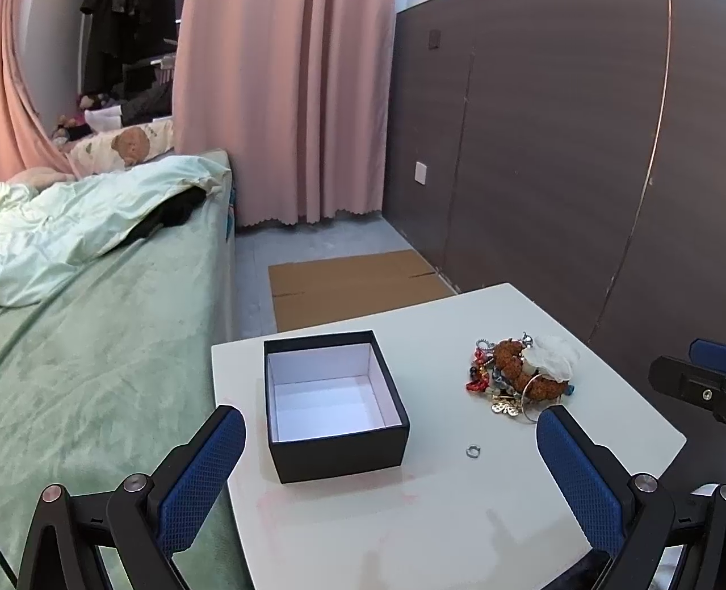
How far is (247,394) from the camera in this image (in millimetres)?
325

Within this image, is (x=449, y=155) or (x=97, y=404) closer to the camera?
(x=97, y=404)

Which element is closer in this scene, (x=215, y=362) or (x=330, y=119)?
(x=215, y=362)

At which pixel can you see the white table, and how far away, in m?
(442, 535), 0.212 m

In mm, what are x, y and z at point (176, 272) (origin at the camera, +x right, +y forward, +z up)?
(-319, 535, 39)

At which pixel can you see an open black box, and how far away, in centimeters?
(333, 404), 32.1 centimeters

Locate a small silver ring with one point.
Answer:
(474, 452)

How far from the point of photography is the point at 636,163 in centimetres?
52.6

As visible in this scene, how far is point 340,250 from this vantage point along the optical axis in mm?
1597

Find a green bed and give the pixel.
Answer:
[74, 337]

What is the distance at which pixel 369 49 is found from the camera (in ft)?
4.450

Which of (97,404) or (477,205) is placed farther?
(477,205)

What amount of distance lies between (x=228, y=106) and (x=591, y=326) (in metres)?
1.629

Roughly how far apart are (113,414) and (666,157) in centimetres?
95.4

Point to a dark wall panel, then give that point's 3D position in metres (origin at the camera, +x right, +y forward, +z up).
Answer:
(584, 166), at (0.516, 0.665, 0.310)

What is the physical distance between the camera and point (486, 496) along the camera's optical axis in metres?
0.239

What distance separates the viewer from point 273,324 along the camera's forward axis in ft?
3.720

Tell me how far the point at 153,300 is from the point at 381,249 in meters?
1.234

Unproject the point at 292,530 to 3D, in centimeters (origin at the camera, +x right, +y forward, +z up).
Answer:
(-5.6, 21.4, -17.3)

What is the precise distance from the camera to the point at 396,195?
1730 millimetres

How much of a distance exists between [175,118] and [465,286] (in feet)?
4.907

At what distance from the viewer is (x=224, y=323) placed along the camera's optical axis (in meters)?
0.584
